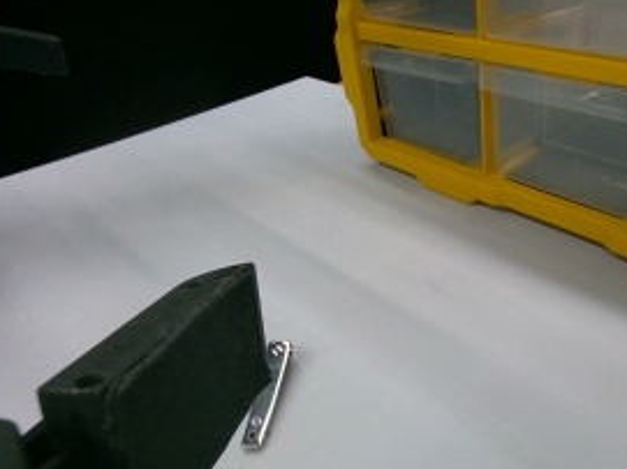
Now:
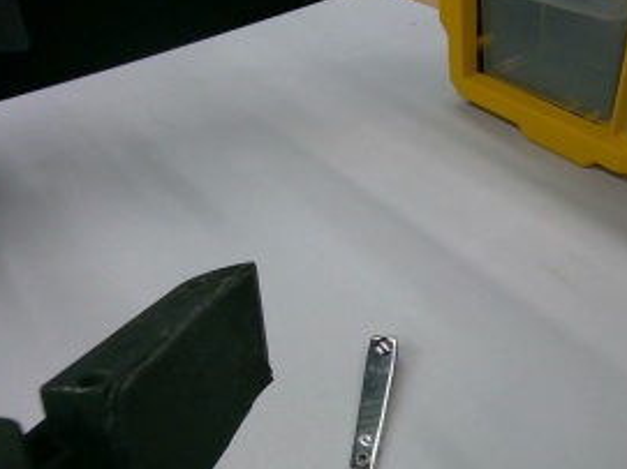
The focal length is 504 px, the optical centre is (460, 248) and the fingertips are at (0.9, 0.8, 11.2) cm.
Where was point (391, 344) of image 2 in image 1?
[284, 346]
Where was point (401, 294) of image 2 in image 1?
[302, 312]
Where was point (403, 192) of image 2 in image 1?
[315, 236]
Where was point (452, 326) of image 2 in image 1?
[343, 333]
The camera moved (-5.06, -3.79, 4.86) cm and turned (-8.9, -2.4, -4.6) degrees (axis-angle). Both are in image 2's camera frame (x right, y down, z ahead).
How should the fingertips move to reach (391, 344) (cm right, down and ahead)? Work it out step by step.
Same point in image 1: (284, 346)
Lens distortion: small
With the camera's turn undone = (284, 346) rotated by (8.9, 2.4, 4.6) degrees = (306, 253)
Parallax in y = 253 - 344 = -91 px
Pixels from centre = 253 - 248 = 5 px
Depth = (focal length · move down - pixels from centre · move ahead) / parallax = (504 · (-3.79) - 5 · 4.86) / (-91) = (-1910.16 - 24.3) / (-91) = -1934.46 / (-91) = 21.3 cm
Right of the camera = (x - centre x) · depth / focal length = (391 - 460) · 21.3 / 504 = -2.9 cm
Down from the camera = (y - centre y) · depth / focal length = (344 - 248) · 21.3 / 504 = 4.1 cm
From the fingertips = (right, down, depth) - fingertips = (-2.9, 4.1, 21.3) - (0.9, 0.8, 11.2) = (-3.8, 3.3, 10.1) cm
Is that point where the fingertips would close? no
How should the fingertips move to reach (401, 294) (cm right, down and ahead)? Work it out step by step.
Same point in image 1: (302, 312)
Lens distortion: small
With the camera's turn undone = (302, 312) rotated by (8.9, 2.4, 4.6) degrees = (324, 221)
Parallax in x = 324 - 401 = -77 px
Pixels from centre = 324 - 460 = -136 px
Depth = (focal length · move right - pixels from centre · move ahead) / parallax = (504 · (-5.06) - (-136) · 4.86) / (-77) = (-2550.24 - (-660.96)) / (-77) = -1889.28 / (-77) = 24.5 cm
Right of the camera = (x - centre x) · depth / focal length = (401 - 460) · 24.5 / 504 = -2.9 cm
Down from the camera = (y - centre y) · depth / focal length = (294 - 248) · 24.5 / 504 = 2.2 cm
From the fingertips = (right, down, depth) - fingertips = (-2.9, 2.2, 24.5) - (0.9, 0.8, 11.2) = (-3.8, 1.4, 13.3) cm
Is that point where the fingertips would close? no
